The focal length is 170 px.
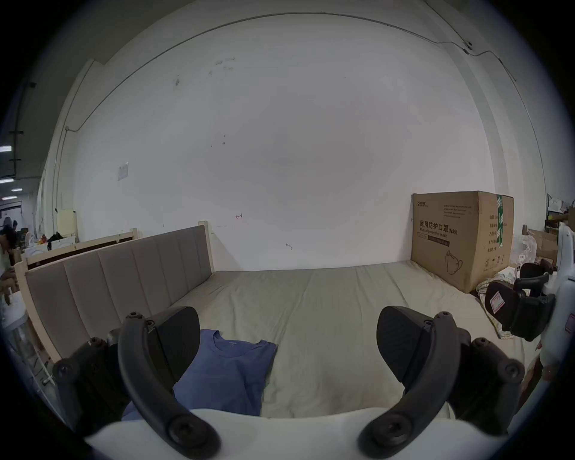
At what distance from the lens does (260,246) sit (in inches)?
45.27

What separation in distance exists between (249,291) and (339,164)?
94.8 cm

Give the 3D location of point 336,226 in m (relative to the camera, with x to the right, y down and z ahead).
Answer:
(0.323, -0.027, 1.094)

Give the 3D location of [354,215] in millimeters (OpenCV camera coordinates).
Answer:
(445, -100, 1074)

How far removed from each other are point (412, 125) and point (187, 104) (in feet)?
6.053

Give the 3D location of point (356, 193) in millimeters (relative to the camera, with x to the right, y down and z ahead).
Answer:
(454, -246, 1051)

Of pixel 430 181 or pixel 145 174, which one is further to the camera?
pixel 145 174

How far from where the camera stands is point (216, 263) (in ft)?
3.910

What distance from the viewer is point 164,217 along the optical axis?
1172 millimetres

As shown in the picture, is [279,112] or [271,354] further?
[279,112]

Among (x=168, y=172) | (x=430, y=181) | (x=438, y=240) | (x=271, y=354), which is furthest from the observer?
(x=168, y=172)

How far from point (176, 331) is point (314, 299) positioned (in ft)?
2.454

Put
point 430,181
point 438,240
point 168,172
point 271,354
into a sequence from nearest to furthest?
point 271,354
point 438,240
point 430,181
point 168,172

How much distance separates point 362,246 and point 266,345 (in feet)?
2.976

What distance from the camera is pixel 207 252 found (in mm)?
1124

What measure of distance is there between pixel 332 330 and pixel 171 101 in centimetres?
201.9

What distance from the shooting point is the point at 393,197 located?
1.032 metres

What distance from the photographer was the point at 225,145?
106.3 centimetres

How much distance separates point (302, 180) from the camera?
1066 mm

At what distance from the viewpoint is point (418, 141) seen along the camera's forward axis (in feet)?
3.075

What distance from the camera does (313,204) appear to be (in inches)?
42.69

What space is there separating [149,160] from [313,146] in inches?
55.55

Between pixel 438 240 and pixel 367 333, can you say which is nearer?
pixel 367 333
